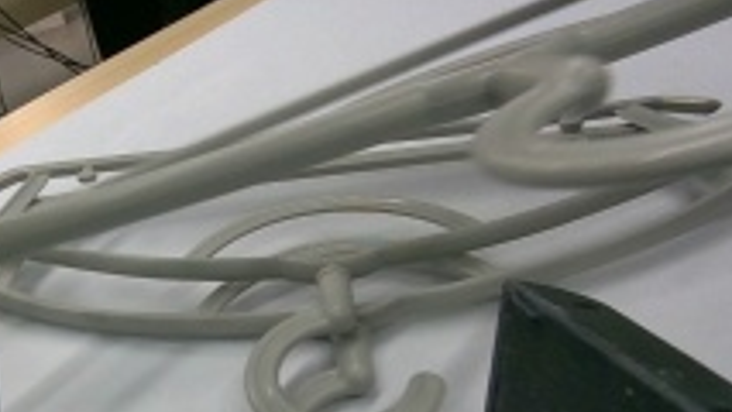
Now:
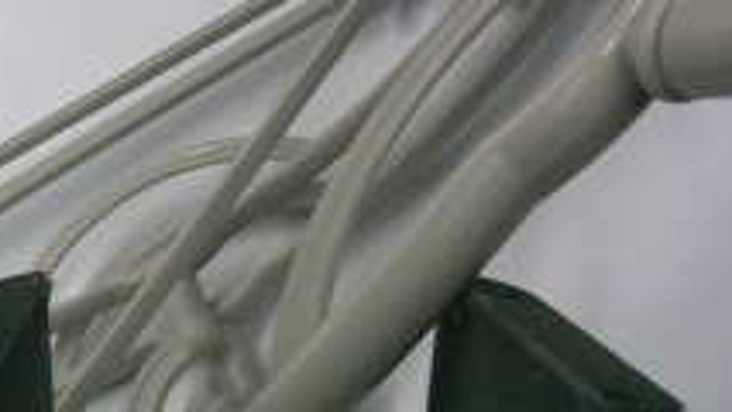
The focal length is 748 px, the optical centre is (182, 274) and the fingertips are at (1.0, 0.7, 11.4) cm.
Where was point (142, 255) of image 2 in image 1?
[312, 255]
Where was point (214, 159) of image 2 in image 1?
[396, 210]
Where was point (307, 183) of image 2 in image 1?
[464, 252]
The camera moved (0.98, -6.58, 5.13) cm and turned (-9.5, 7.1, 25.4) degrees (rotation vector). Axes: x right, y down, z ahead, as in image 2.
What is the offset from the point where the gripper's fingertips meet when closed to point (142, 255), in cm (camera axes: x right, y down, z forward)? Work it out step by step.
In image 1: (312, 255)
Lens distortion: small
Corrected for the turn = (312, 255) rotated by (9.5, -7.1, -25.4) degrees = (175, 99)
Parallax in y = 99 − 255 = -156 px
Pixels from centre = 99 − 274 = -175 px
Depth = (focal length × move down − pixels from centre × move ahead) ÷ parallax = (748 × (-6.58) − (-175) × 5.13) ÷ (-156) = (-4921.84 − (-897.75)) ÷ (-156) = -4024.09 ÷ (-156) = 25.8 cm
Right of the camera = (x − centre x) × depth ÷ focal length = (142 − 182) × 25.8 ÷ 748 = -1.4 cm
Down from the camera = (y − centre y) × depth ÷ focal length = (255 − 274) × 25.8 ÷ 748 = -0.7 cm
From the fingertips = (right, down, depth) − fingertips = (-1.4, -0.7, 25.8) − (1.0, 0.7, 11.4) = (-2.4, -1.4, 14.4) cm
Would closing now pinch that exact spot? no
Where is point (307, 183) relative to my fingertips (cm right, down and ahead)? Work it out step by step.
In image 1: (464, 252)
Lens distortion: small
Corrected for the turn = (464, 252) rotated by (9.5, -7.1, -25.4) degrees = (309, 34)
Parallax in y = 34 − 183 = -149 px
Pixels from centre = 34 − 274 = -240 px
Depth = (focal length × move down − pixels from centre × move ahead) ÷ parallax = (748 × (-6.58) − (-240) × 5.13) ÷ (-149) = (-4921.84 − (-1231.2)) ÷ (-149) = -3690.64 ÷ (-149) = 24.8 cm
Right of the camera = (x − centre x) × depth ÷ focal length = (307 − 182) × 24.8 ÷ 748 = 4.1 cm
Down from the camera = (y − centre y) × depth ÷ focal length = (183 − 274) × 24.8 ÷ 748 = -3.0 cm
From the fingertips = (right, down, depth) − fingertips = (4.1, -3.0, 24.8) − (1.0, 0.7, 11.4) = (3.1, -3.7, 13.4) cm
Would closing now pinch that exact spot? no
